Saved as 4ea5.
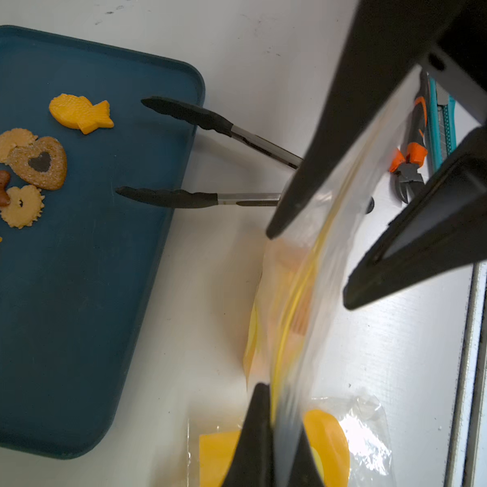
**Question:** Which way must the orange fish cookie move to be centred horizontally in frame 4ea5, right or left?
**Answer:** right

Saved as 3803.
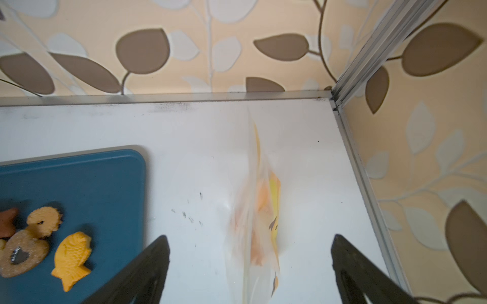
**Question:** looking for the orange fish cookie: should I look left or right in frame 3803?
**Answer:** left

